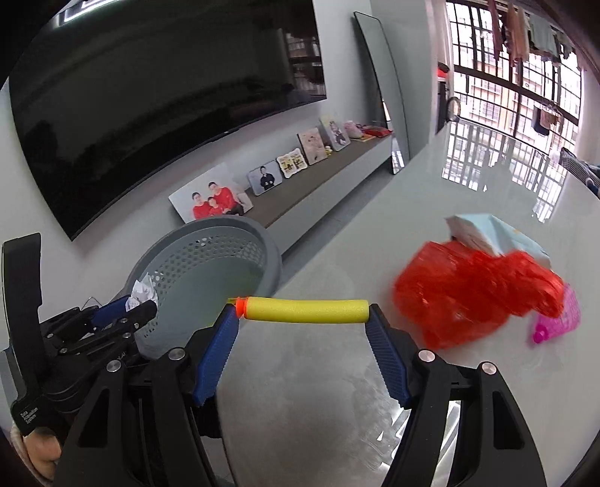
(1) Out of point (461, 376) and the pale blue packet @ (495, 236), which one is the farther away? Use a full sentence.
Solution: Of point (461, 376) and the pale blue packet @ (495, 236), the one with the larger depth is the pale blue packet @ (495, 236).
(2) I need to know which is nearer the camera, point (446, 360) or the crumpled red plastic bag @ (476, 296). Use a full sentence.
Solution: Of point (446, 360) and the crumpled red plastic bag @ (476, 296), the camera is closer to the crumpled red plastic bag @ (476, 296).
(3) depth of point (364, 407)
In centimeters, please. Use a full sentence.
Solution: Measured from the camera, point (364, 407) is 14.1 centimeters away.
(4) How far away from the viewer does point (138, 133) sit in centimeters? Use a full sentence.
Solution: As far as I can tell, point (138, 133) is 54.0 centimeters from the camera.
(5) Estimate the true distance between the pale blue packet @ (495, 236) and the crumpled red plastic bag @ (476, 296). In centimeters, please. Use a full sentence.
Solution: The direct distance between the pale blue packet @ (495, 236) and the crumpled red plastic bag @ (476, 296) works out to 5.7 centimeters.
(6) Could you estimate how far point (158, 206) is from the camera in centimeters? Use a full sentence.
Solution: Measured from the camera, point (158, 206) is 78.0 centimeters away.
